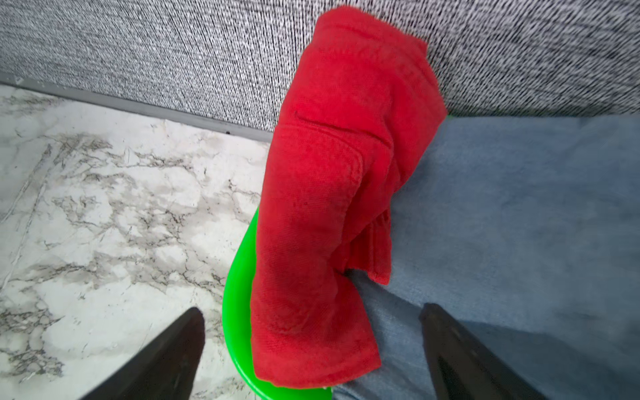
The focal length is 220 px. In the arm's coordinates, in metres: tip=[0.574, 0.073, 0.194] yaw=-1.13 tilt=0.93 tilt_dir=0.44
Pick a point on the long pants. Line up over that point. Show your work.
Long pants: at (329, 173)
Where the gripper would land: (314, 320)
Error right in the picture ≈ 0.009 m
Error up in the picture ≈ 0.071 m
Picture right, in the arm's axes = (cos(yaw), sin(yaw)) = (cos(-1.13), sin(-1.13)) = (0.427, -0.904)
Picture up, in the arm's axes = (-sin(yaw), cos(yaw)) = (0.904, 0.427)
Move = error right × picture right + error up × picture up = 0.009 × (0.427, -0.904) + 0.071 × (0.904, 0.427) = (0.068, 0.022) m
Target = tip + move = (0.574, 0.073) + (0.068, 0.022) = (0.642, 0.095) m
Distance to move = √(0.068² + 0.022²) = 0.071 m
Already lined up (within 0.02 m)? 0.071 ≥ 0.02, so no
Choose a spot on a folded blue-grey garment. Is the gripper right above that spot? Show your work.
Folded blue-grey garment: at (519, 207)
Where the gripper would land: (314, 320)
Error right in the picture ≈ 0.174 m
Error up in the picture ≈ 0.079 m
Picture right, in the arm's axes = (cos(yaw), sin(yaw)) = (cos(-1.13), sin(-1.13)) = (0.427, -0.904)
Picture up, in the arm's axes = (-sin(yaw), cos(yaw)) = (0.904, 0.427)
Move = error right × picture right + error up × picture up = 0.174 × (0.427, -0.904) + 0.079 × (0.904, 0.427) = (0.146, -0.124) m
Target = tip + move = (0.574, 0.073) + (0.146, -0.124) = (0.720, -0.051) m
Distance to move = √(0.146² + (-0.124)²) = 0.192 m
Lined up (within 0.02 m)? 0.192 ≥ 0.02, so no
